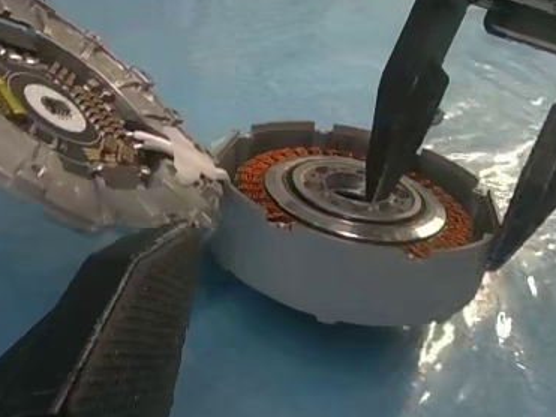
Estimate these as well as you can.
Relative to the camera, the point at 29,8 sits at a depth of 17.9 centimeters.
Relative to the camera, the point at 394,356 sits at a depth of 19.5 centimeters.
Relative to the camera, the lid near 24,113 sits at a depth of 14.5 centimeters.
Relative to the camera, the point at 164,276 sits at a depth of 8.8 centimeters.
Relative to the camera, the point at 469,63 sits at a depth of 47.3 centimeters.
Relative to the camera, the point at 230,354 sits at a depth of 17.6 centimeters.
